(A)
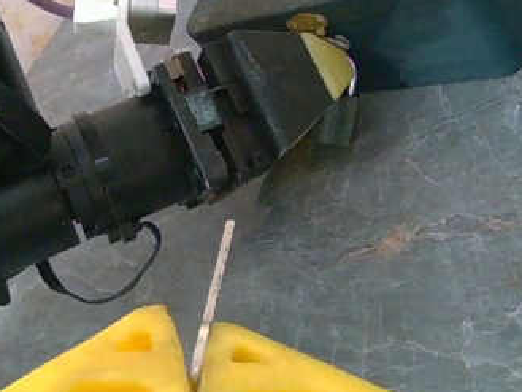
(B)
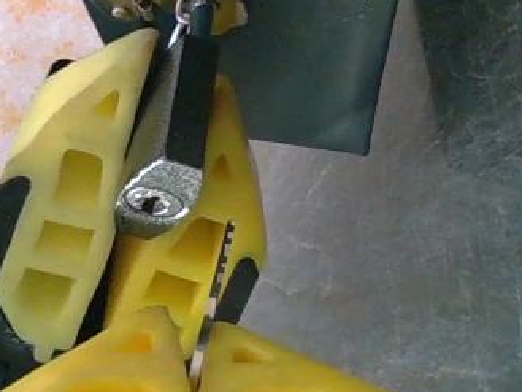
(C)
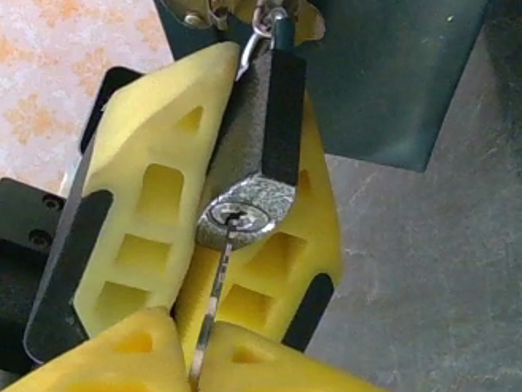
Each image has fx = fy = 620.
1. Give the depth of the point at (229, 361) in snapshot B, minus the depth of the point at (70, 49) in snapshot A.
-0.573 m.
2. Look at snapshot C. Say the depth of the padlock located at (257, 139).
0.102 m.
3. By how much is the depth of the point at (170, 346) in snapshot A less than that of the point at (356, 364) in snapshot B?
0.147 m.
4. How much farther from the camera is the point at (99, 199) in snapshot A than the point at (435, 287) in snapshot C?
0.037 m.
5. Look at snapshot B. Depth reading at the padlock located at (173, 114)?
0.104 m.
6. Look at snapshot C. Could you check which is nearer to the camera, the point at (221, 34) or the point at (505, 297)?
The point at (221, 34).
